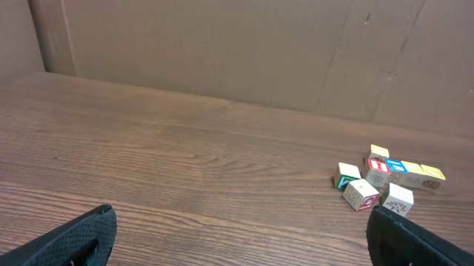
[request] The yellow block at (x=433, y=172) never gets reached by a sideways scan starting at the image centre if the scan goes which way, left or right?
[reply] left
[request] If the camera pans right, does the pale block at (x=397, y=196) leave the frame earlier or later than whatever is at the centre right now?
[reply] later
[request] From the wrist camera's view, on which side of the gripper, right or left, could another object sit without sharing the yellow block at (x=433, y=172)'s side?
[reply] left
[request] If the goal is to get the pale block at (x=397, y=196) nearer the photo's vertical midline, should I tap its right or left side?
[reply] right
